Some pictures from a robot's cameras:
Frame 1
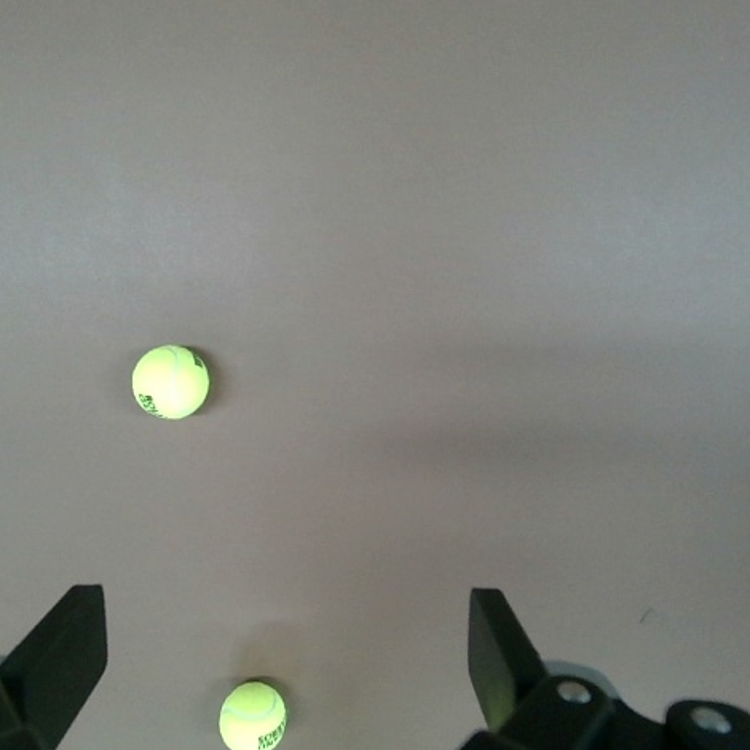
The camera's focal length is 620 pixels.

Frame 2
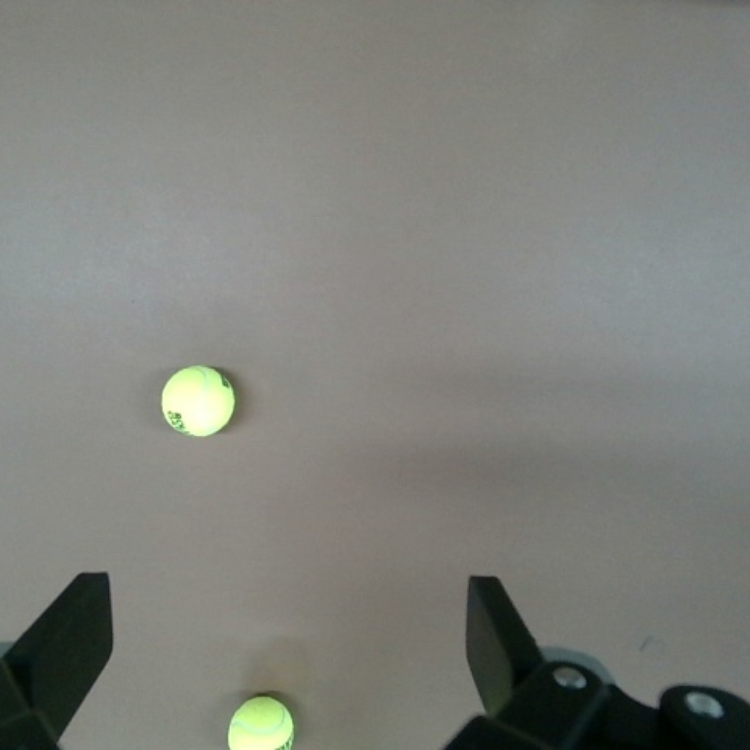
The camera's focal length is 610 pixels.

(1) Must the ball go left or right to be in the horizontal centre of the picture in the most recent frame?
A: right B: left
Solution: A
